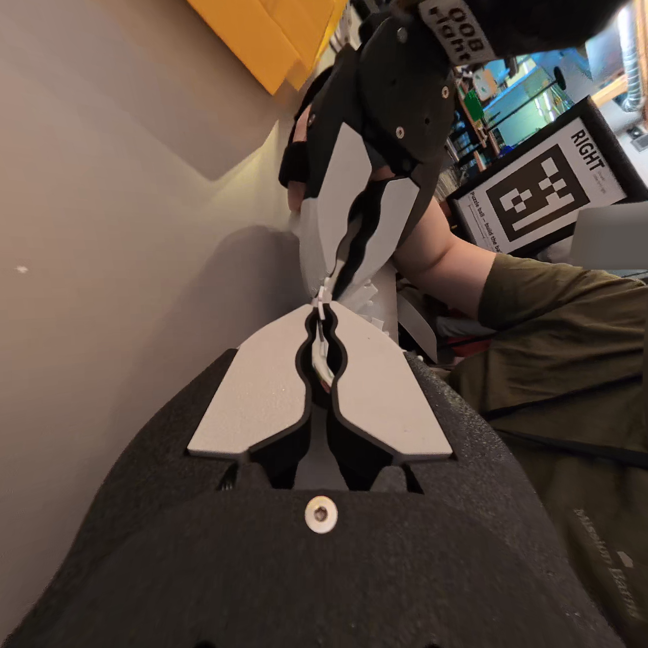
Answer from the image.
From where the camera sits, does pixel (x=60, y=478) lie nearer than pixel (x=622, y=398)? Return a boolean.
true
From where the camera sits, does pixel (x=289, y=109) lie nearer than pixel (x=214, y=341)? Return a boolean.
false
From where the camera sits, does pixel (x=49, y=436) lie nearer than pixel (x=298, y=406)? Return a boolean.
false
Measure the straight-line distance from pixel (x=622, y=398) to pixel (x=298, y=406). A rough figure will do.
A straight line from pixel (x=622, y=398) to pixel (x=298, y=406) would be 39 cm long.
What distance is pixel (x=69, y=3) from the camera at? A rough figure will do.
The photo places pixel (x=69, y=3) at a depth of 17 cm.
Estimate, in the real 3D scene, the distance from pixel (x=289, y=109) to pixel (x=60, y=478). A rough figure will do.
The distance of pixel (x=289, y=109) from pixel (x=60, y=478) is about 40 cm.
